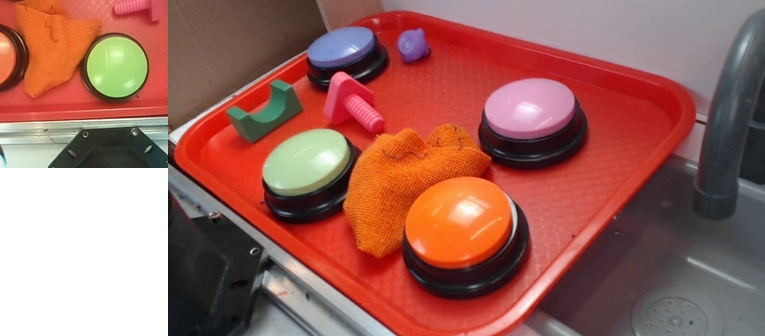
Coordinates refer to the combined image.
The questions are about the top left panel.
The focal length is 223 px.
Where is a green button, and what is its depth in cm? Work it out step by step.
Pixel: (116, 66)
Edge pixels: (86, 53), (145, 82)
Size in pixels = sqrt((145 - 86)**2 + (82 - 53)**2) = 66 px
Actual size ~ 7.4 cm
Depth = focal length * actual size / size in pixels = 223 * 7.4 / 66 = 25.0 cm
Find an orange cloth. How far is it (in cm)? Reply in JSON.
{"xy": [53, 43], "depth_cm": 24.3}
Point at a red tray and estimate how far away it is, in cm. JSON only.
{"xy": [90, 103], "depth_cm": 27.0}
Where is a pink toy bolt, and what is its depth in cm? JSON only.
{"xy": [142, 4], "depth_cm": 26.3}
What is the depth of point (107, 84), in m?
0.245
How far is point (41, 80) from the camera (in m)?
0.251
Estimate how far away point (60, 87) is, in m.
0.269
